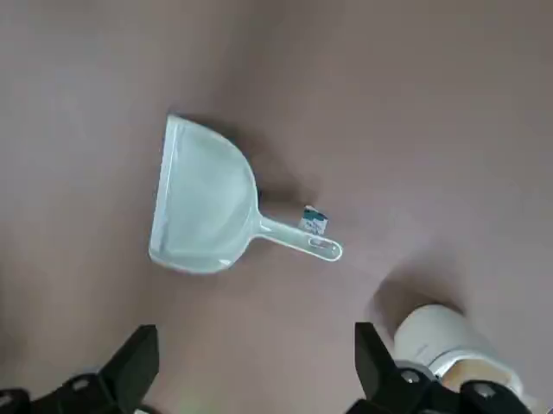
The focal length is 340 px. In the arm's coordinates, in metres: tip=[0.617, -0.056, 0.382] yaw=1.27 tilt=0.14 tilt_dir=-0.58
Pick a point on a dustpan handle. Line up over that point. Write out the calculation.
Dustpan handle: at (281, 233)
Spot straight below the gripper: (282, 182)
Error right in the picture: about -0.002 m
Error up in the picture: about -0.080 m
Picture right, in the arm's axes = (cos(yaw), sin(yaw)) = (cos(1.27), sin(1.27)) = (0.296, 0.955)
Picture up, in the arm's axes = (-sin(yaw), cos(yaw)) = (-0.955, 0.296)
Move = error right * picture right + error up * picture up = -0.002 * (0.296, 0.955) + (-0.080) * (-0.955, 0.296) = (0.076, -0.026) m
New position = tip + move = (0.617, -0.056) + (0.076, -0.026) = (0.693, -0.082) m
Length of the move = sqrt(0.076^2 + (-0.026)^2) = 0.080 m
Already lined up (within 0.02 m)? 0.080 >= 0.02, so no
